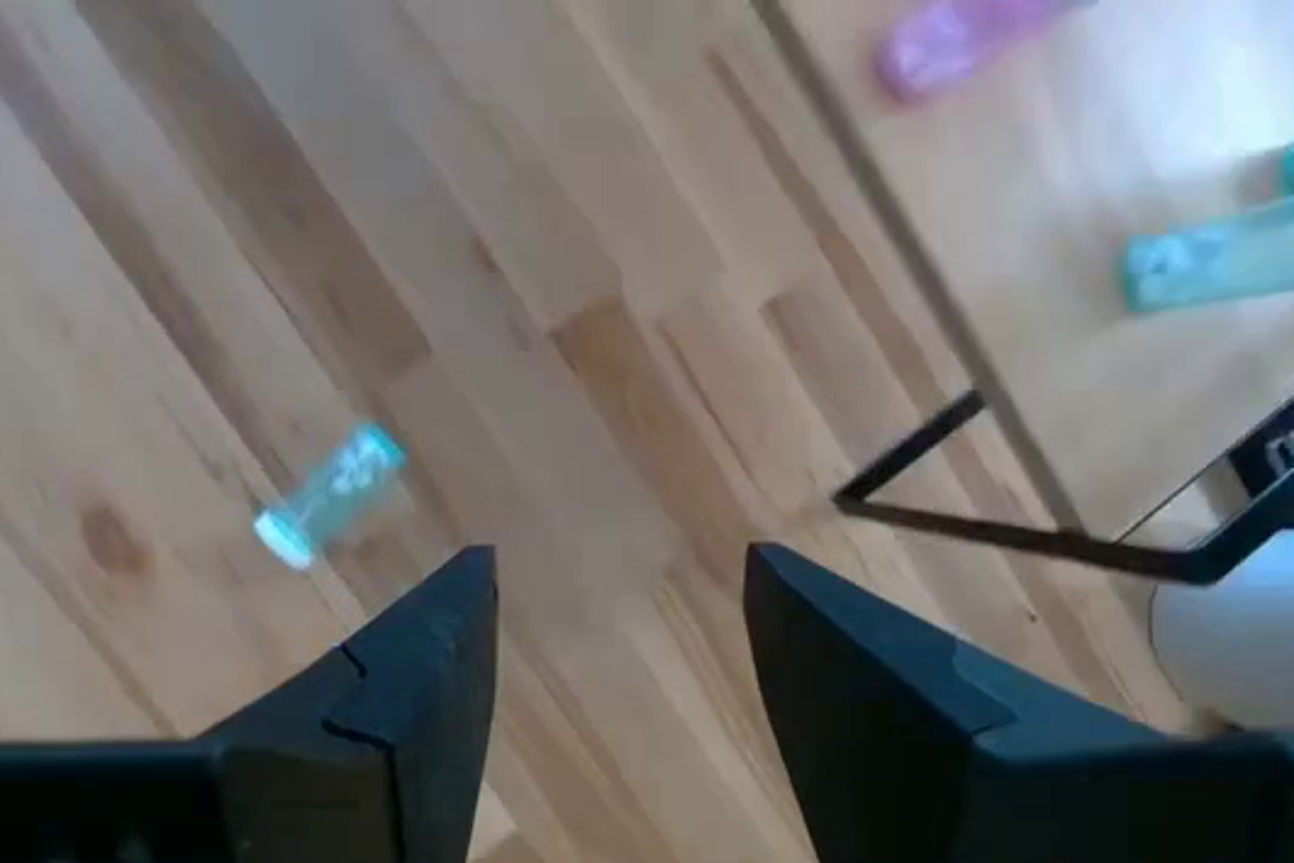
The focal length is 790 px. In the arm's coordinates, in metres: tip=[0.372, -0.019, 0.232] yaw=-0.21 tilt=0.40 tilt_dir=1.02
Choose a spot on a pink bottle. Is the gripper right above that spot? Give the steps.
Pink bottle: at (963, 45)
Spot straight below the gripper: (507, 494)
Error right in the picture ~ 0.108 m
Error up in the picture ~ 0.125 m
Picture right, in the arm's axes = (cos(yaw), sin(yaw)) = (cos(-0.21), sin(-0.21)) = (0.978, -0.208)
Picture up, in the arm's axes = (-sin(yaw), cos(yaw)) = (0.208, 0.978)
Move = error right * picture right + error up * picture up = 0.108 * (0.978, -0.208) + 0.125 * (0.208, 0.978) = (0.132, 0.100) m
New position = tip + move = (0.372, -0.019) + (0.132, 0.100) = (0.504, 0.081) m
Distance to move = sqrt(0.132**2 + 0.100**2) = 0.166 m
Lined up (within 0.02 m)? 0.166 >= 0.02, so no
